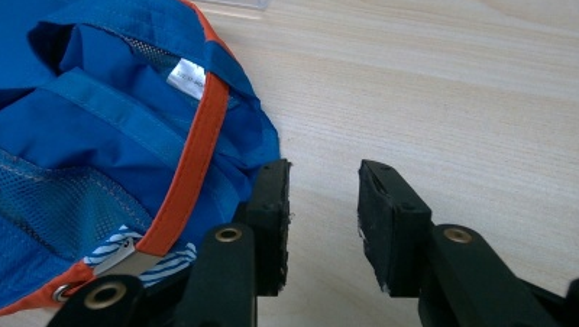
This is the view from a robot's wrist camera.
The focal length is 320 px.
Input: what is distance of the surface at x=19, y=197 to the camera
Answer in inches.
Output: 5 inches
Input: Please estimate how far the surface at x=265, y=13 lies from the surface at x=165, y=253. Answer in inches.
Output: 6 inches
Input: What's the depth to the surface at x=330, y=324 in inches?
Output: 5 inches
